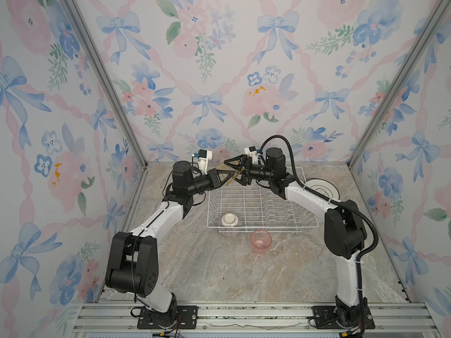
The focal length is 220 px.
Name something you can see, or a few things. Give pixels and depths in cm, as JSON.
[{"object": "pink ribbed glass cup", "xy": [262, 240], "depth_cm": 92.9}]
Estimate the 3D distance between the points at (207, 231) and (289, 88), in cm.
71.9
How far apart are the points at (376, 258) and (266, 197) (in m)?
0.525
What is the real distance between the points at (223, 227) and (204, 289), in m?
0.245
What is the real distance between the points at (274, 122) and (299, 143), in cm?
20.0
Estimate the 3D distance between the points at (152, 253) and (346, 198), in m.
0.961
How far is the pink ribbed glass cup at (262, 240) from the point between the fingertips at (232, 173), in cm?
33.1
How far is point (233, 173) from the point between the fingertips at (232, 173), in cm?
1.1
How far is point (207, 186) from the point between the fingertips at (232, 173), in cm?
11.8
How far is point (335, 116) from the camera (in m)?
1.046
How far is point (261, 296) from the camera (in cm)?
80.3
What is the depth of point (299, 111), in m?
1.028
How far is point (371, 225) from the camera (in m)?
0.496
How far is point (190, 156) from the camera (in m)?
1.228
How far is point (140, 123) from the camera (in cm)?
106.2
